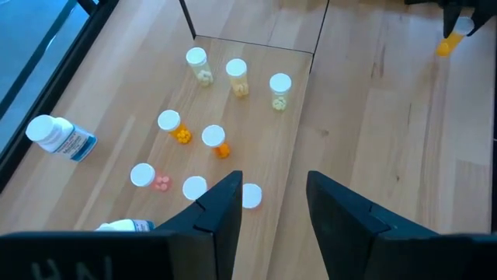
Question: Determine where the white bottle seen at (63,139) lies with respect to the gripper's fingertips, reporting x, y, z in centimeters with camera axes x right, y up, z backward.
Answer: (-28.4, 2.3, -25.4)

